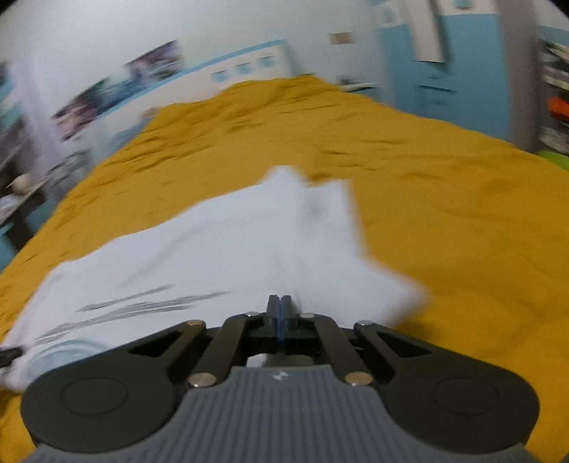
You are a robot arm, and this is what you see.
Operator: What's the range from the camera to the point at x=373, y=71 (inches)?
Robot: Roughly 61.5 inches
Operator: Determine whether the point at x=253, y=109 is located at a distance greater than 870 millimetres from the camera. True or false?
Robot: True
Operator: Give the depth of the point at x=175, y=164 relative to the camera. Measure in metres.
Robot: Roughly 0.761 metres
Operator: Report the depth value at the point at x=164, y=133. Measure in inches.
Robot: Roughly 48.4 inches
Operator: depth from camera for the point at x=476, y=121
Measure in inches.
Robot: Roughly 38.6 inches
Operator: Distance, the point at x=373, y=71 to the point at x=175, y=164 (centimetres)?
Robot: Roughly 159.7 centimetres
